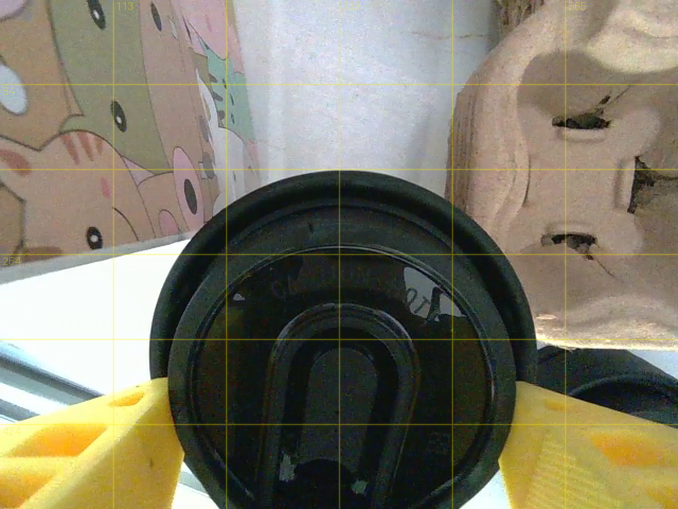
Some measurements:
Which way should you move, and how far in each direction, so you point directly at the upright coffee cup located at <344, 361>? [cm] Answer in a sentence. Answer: Shift 0.0 cm right and 1.8 cm up.
